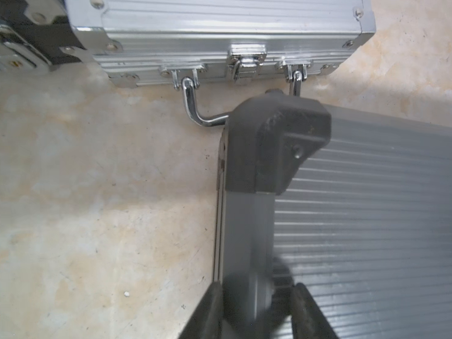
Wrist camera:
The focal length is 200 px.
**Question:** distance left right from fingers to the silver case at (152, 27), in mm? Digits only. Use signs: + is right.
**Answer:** -53

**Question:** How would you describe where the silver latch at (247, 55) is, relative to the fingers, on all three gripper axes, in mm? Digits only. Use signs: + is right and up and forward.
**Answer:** 0, 89, 100

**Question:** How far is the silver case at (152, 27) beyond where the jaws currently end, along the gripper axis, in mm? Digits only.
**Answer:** 72

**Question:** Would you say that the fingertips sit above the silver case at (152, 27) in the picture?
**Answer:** no

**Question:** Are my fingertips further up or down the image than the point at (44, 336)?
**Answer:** up

